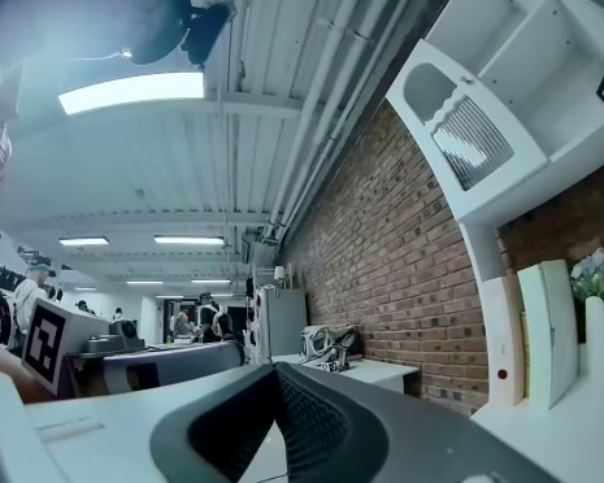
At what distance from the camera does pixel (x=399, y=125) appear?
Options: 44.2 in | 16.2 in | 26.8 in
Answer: 44.2 in
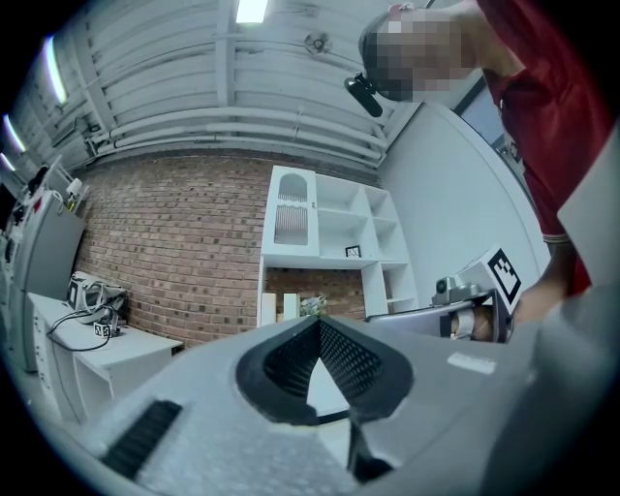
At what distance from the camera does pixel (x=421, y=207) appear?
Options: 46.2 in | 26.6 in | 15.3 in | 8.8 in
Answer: 46.2 in
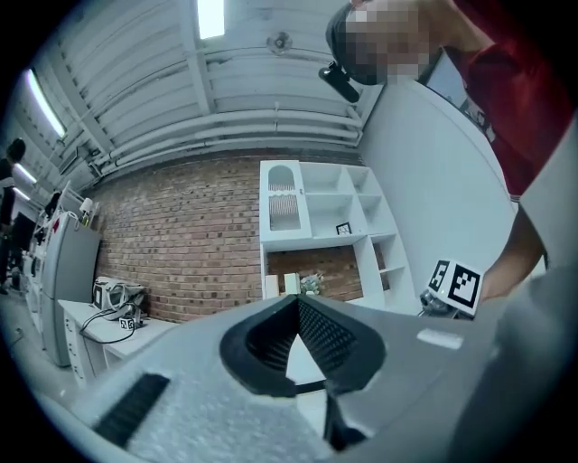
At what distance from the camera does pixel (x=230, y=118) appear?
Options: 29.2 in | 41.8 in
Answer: 41.8 in
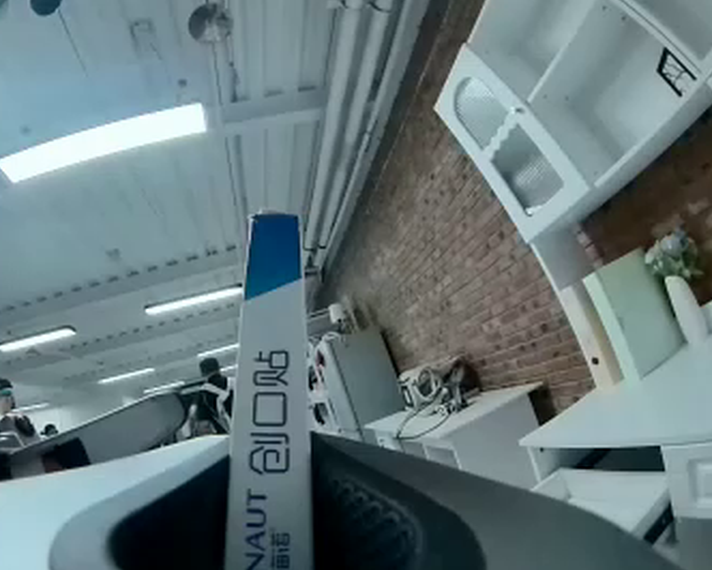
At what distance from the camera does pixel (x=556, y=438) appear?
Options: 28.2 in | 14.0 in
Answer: 28.2 in
